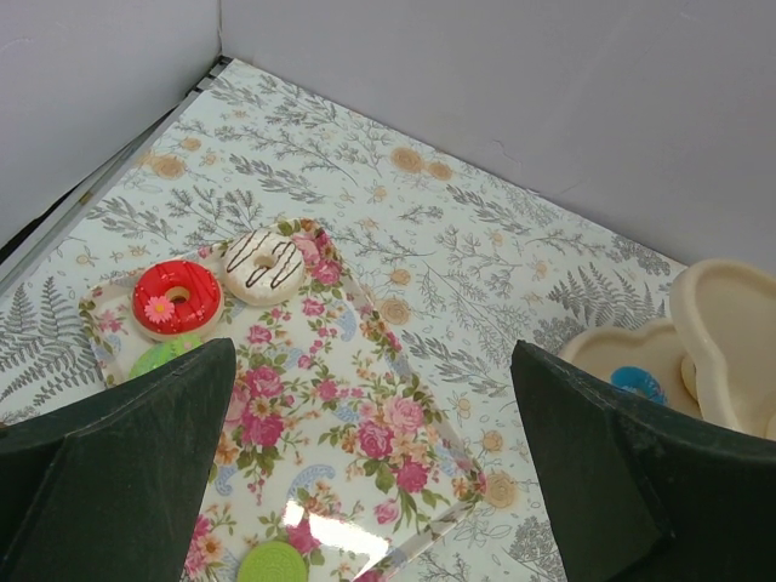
Input: When the gripper slides sideways to push the white donut near column 262, row 261, which side of the gripper leads, right or left, from the camera's view?
Output: Left.
Input: Sorting the image centre and the red donut near column 178, row 296 by x descending, which comes first, the centre or the object?
Output: The centre.
